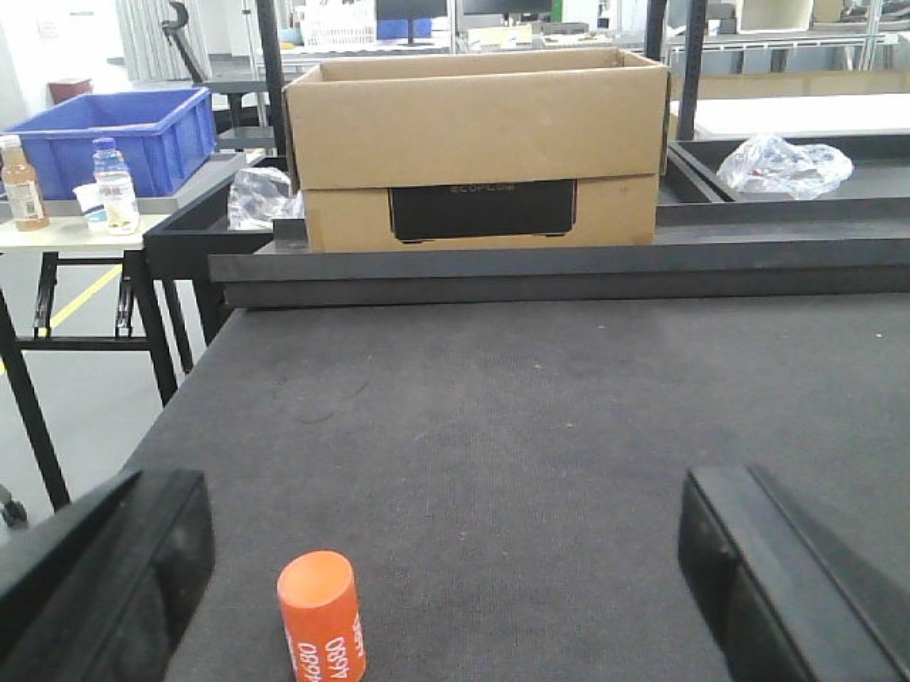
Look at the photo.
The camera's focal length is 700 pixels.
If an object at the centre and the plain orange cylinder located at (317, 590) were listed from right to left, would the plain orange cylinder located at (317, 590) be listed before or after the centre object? After.
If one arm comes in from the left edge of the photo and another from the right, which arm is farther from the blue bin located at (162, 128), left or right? Right.
